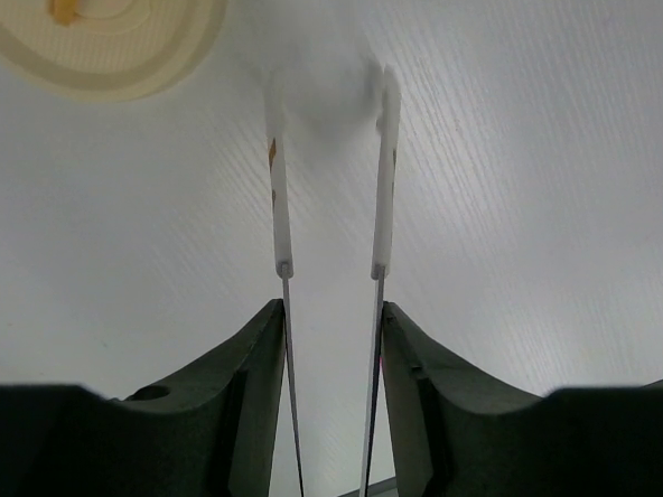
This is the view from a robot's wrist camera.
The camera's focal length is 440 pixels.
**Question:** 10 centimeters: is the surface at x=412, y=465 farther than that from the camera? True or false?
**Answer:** False.

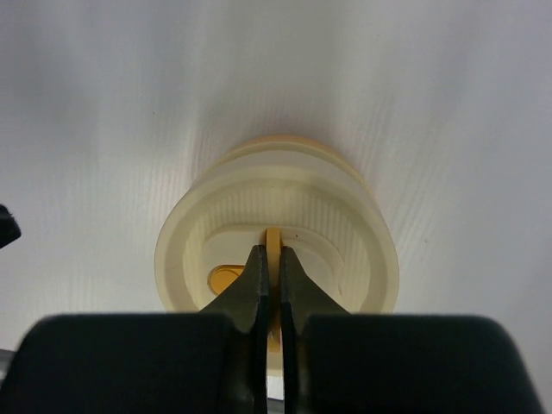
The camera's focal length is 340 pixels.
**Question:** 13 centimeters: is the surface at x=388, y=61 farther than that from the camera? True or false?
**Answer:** True.

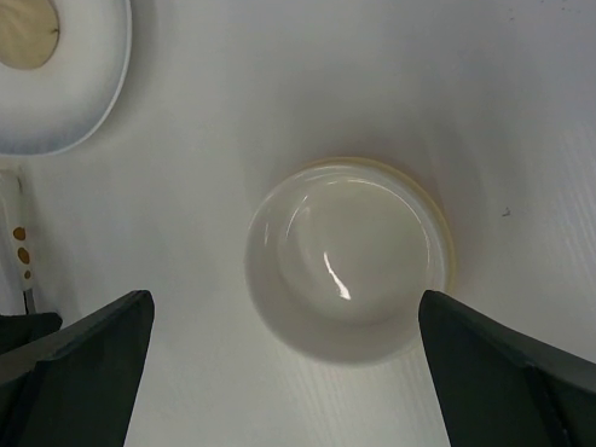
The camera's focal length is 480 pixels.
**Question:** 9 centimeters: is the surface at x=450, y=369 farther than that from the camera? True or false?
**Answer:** True.

